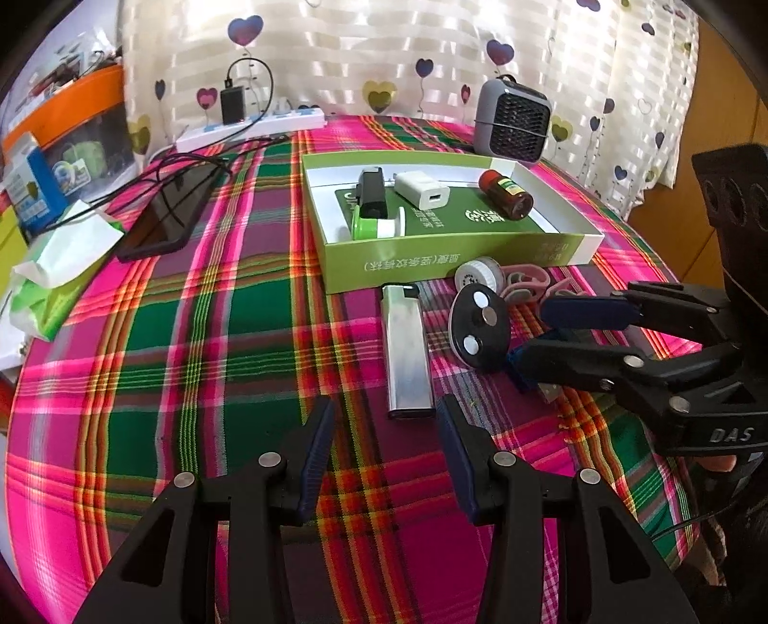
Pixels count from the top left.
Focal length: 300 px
Judged by distance to the camera, the black phone versus the white power strip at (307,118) is closer.
To place the black phone at the silver lighter, the robot would have to move it horizontally to the right in the image.
Considering only the image's vertical axis, the way the silver lighter lies from the white power strip is down.
